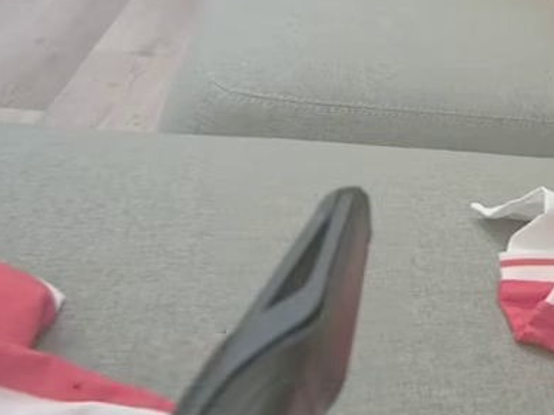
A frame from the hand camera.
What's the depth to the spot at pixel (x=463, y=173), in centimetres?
45.9 centimetres

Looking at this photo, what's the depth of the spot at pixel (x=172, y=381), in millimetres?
295 millimetres

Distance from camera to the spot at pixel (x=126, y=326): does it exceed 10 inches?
yes

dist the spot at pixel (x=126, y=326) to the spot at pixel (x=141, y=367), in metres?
0.024 metres

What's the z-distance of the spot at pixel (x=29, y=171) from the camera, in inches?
17.4 inches

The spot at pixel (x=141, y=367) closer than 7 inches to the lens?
no

